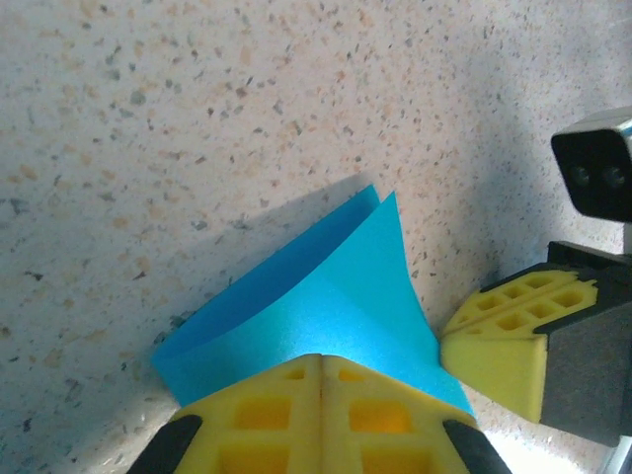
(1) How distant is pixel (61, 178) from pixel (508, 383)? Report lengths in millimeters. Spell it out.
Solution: One hundred fifty-six millimetres.
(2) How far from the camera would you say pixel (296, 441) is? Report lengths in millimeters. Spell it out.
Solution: Fifty-eight millimetres.
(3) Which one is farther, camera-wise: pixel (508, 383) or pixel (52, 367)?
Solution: Pixel (508, 383).
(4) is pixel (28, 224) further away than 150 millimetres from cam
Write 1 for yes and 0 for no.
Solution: 0
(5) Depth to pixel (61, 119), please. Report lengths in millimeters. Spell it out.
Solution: Eighty-six millimetres.
